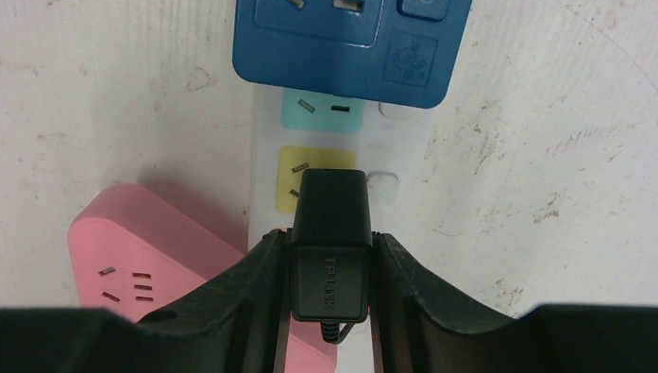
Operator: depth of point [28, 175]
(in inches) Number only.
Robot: 8.2
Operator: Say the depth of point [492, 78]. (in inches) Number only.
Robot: 8.0
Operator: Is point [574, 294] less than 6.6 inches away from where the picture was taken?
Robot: No.
